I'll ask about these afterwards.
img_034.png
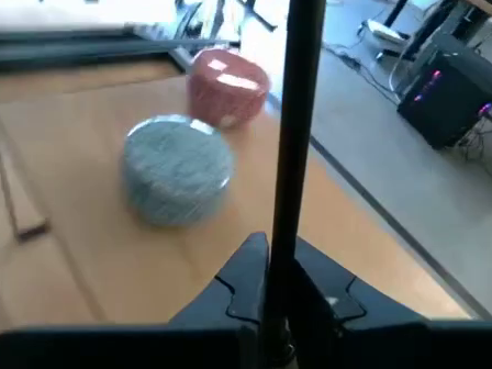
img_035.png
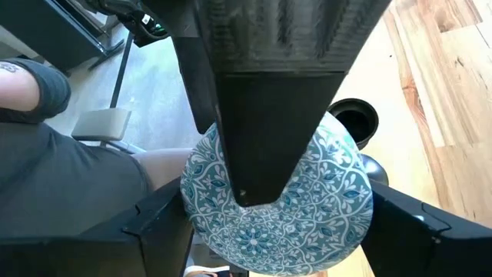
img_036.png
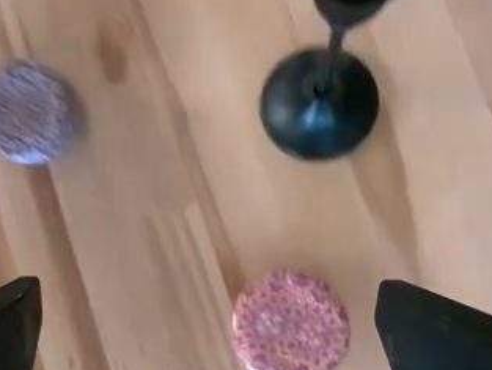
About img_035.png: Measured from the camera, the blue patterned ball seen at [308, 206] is 2.9 in away.
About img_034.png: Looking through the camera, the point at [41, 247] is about 12.6 in away.
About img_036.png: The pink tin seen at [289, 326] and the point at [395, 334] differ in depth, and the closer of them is the point at [395, 334].
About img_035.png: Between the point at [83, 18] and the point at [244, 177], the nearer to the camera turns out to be the point at [244, 177].
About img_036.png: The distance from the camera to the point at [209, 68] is 13.2 in.
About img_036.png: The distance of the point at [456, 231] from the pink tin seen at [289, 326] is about 4.5 in.
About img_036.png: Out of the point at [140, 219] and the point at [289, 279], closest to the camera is the point at [289, 279].
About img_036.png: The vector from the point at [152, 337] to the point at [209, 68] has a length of 6.9 in.
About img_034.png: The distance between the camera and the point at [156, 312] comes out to 6.7 in.
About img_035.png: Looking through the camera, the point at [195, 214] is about 3.3 in away.
